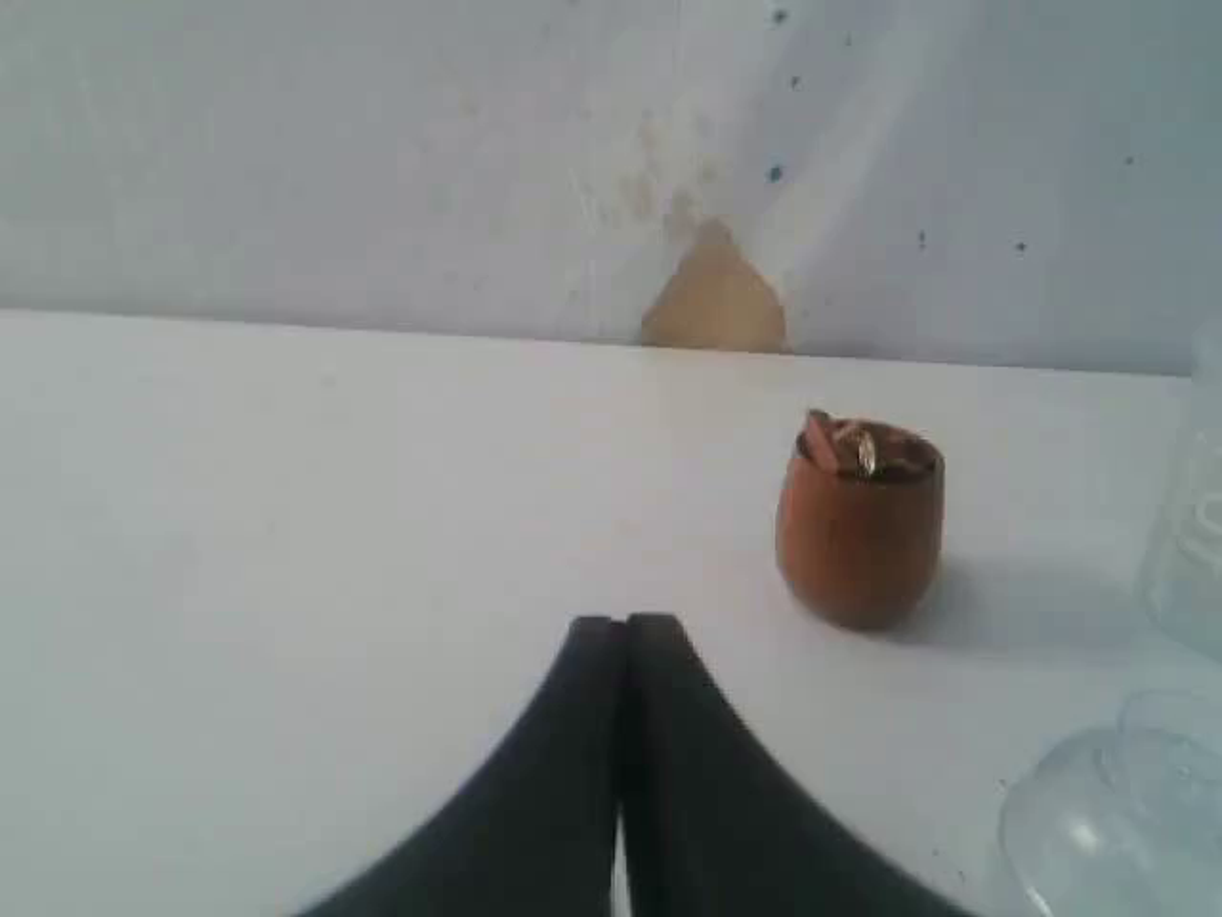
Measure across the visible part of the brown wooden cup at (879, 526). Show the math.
True size ≈ 7.2 cm
Opposite edges: (777, 521), (939, 529)
Size in pixels = √((939 - 777)² + (529 - 521)²) = 162 px
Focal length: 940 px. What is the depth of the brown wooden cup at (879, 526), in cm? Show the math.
Depth = focal length · true size / size in pixels = 940 · 7.2 / 162 = 41.8 cm
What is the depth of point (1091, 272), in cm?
70.2
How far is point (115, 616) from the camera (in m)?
0.433
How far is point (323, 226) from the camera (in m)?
0.721
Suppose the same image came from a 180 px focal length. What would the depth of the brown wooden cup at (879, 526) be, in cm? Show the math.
Depth = focal length · true size / size in pixels = 180 · 7.2 / 162 = 8.0 cm
